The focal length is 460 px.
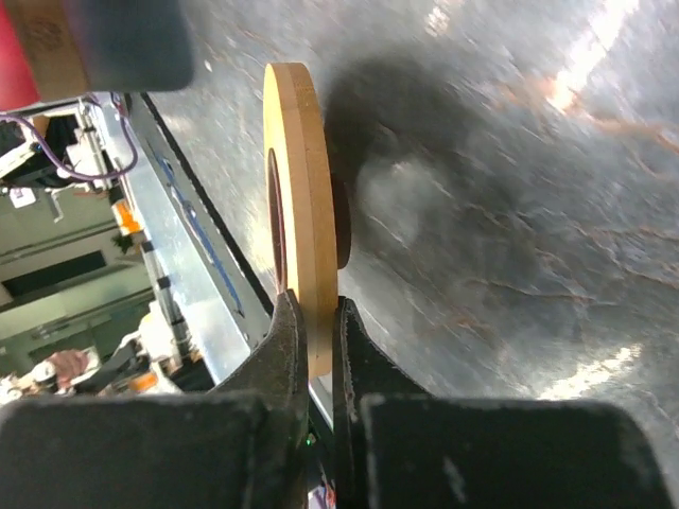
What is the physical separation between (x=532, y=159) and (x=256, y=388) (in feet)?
0.302

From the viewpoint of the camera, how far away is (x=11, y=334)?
4.955 metres

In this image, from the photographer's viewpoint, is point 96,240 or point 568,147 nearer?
point 568,147

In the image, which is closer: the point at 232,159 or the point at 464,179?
the point at 464,179

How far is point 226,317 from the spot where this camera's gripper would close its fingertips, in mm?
447

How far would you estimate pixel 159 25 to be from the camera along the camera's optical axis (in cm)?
30.9

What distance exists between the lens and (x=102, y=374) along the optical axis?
1.095 m

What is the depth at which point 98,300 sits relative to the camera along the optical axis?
5457mm

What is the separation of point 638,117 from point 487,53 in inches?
1.67

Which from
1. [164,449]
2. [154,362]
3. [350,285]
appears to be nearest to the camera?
[164,449]

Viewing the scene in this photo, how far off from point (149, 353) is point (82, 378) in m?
0.191

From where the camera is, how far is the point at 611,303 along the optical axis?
0.117m

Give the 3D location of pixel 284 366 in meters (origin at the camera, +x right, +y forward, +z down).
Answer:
(-0.011, 0.089, 0.022)

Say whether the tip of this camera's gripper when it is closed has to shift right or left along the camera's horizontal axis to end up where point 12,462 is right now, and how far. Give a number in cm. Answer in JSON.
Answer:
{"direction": "left", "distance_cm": 1.7}

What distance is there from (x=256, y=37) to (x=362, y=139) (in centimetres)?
9.7

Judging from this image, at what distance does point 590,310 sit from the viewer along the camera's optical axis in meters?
0.123

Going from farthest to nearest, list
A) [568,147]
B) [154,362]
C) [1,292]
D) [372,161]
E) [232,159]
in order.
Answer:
[1,292], [154,362], [232,159], [372,161], [568,147]

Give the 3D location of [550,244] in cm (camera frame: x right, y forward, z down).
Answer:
(5.8, 12.7, -0.3)

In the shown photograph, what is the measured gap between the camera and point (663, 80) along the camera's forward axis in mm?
91

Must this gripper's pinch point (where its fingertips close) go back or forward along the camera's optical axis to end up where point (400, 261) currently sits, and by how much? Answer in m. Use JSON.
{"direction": "forward", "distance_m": 0.045}

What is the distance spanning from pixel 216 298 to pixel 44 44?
0.355 m

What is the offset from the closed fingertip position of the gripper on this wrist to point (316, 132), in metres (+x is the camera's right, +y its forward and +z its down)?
(-0.001, -0.020, -0.053)

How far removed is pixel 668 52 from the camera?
0.088 metres

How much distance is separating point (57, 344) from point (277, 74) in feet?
19.665

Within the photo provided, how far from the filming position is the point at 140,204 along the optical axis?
0.954m

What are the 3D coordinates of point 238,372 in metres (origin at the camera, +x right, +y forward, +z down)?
(-0.019, 0.087, 0.023)
